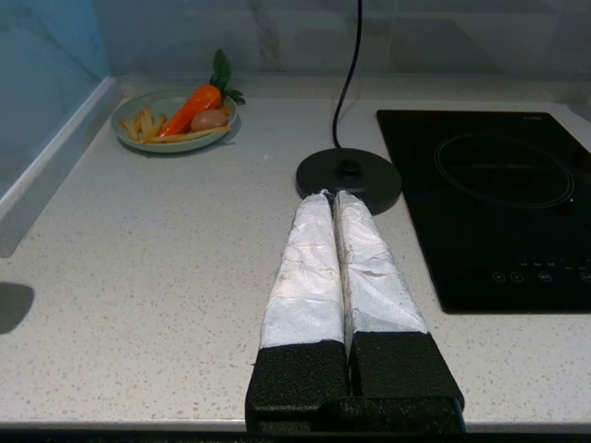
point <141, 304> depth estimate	39.6 cm
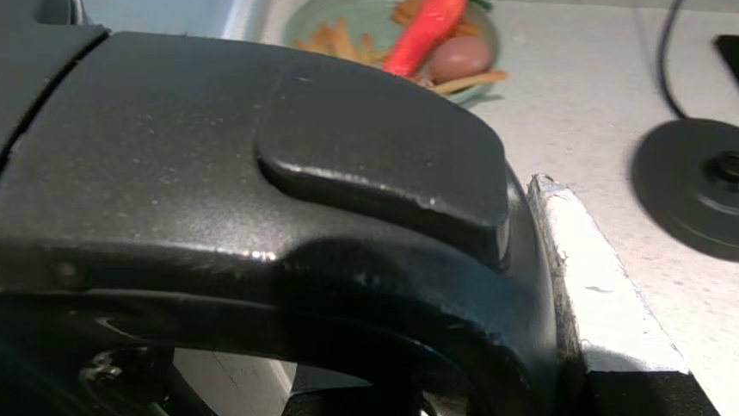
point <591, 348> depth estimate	8.1 cm
